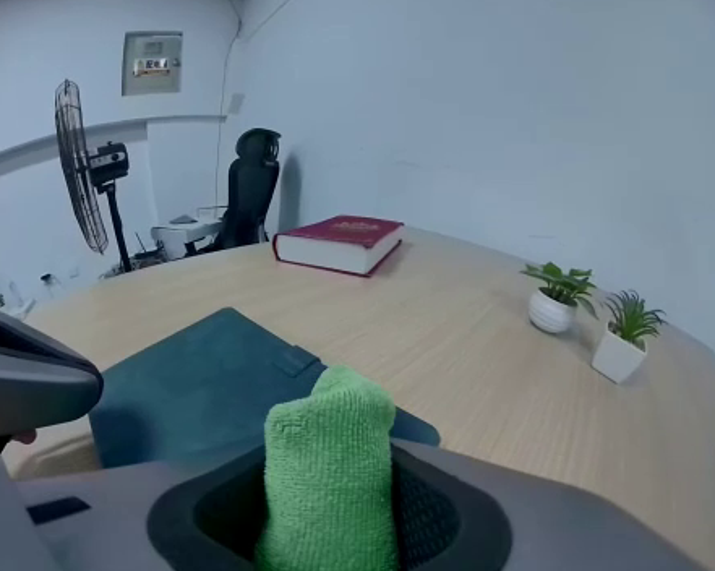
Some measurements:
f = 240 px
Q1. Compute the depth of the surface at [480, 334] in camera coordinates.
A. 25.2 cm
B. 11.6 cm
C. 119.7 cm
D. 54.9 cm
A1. A

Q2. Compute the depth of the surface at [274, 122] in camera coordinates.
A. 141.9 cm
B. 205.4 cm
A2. A

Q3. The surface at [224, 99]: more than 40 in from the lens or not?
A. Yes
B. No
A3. A

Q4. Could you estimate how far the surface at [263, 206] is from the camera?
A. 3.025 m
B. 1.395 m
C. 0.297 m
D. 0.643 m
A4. B

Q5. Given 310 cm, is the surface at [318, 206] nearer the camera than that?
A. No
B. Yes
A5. B

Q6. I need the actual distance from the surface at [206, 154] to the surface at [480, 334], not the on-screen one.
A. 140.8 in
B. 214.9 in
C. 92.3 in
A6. C

